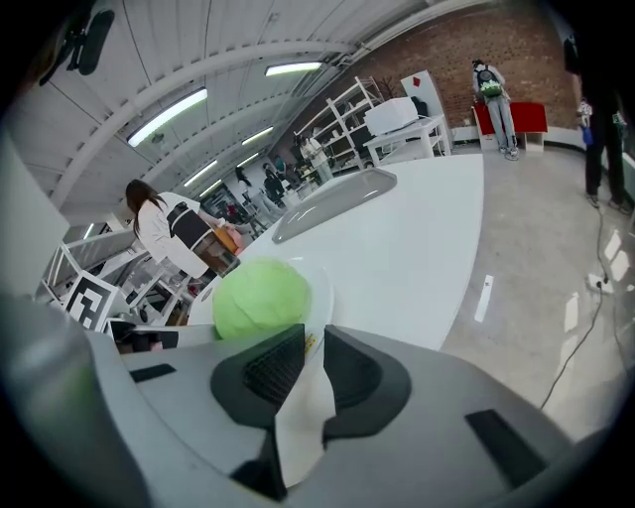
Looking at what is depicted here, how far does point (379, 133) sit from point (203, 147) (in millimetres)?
4186

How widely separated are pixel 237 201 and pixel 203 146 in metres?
2.454

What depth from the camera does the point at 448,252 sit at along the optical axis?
128mm

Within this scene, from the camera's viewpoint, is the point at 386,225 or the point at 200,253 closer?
the point at 386,225

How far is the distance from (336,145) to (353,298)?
4772mm

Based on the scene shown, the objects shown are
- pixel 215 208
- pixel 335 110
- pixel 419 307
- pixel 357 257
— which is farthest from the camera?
pixel 215 208

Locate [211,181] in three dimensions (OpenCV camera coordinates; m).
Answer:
(-3.832, -2.543, 4.600)

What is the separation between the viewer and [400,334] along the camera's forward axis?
10.3 cm

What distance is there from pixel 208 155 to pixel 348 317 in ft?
17.730

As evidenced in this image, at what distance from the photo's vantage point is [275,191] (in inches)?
182.93

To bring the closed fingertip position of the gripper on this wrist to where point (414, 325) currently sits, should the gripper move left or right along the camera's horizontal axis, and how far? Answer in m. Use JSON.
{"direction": "right", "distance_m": 0.088}

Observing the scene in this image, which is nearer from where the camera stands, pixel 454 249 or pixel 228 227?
pixel 454 249

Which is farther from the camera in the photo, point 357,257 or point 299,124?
point 299,124

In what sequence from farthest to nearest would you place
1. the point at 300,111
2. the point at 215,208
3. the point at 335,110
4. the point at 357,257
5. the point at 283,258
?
the point at 215,208
the point at 300,111
the point at 335,110
the point at 283,258
the point at 357,257

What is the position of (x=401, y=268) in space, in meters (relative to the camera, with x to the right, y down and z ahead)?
(0.094, 0.020, 0.150)

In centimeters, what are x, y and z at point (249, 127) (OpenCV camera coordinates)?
(-199.4, -369.8, 355.7)

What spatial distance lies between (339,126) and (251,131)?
9.303 ft

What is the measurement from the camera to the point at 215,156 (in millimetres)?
3774

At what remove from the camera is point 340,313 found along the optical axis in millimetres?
149

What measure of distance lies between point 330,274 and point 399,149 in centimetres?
175.2

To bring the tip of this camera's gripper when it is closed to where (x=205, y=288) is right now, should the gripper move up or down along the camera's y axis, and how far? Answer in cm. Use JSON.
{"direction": "down", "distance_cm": 8.9}

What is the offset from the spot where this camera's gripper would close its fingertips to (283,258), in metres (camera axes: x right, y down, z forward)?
(-0.062, -0.035, 0.206)

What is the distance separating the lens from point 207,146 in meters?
2.963

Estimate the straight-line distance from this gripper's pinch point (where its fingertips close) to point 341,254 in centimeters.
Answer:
13.3

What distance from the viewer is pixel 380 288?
14.7 centimetres

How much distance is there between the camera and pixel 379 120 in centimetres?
99.2

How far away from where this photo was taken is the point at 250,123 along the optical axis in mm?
3361
